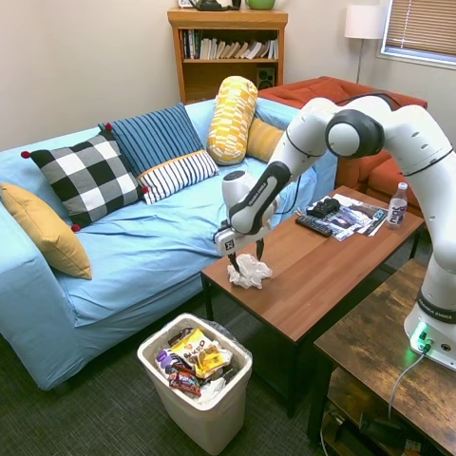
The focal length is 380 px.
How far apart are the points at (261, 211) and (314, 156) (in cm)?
20.0
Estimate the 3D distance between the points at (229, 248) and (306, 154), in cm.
43.8
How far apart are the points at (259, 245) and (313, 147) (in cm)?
48.7
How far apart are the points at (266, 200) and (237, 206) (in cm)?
9.2
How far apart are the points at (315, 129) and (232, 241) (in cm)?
48.6
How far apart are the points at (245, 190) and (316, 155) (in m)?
0.271
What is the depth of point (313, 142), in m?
0.877
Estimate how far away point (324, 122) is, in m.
0.843
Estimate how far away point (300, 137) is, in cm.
88.0
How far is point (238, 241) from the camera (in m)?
1.208
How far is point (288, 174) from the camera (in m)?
0.919
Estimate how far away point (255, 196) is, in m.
0.972
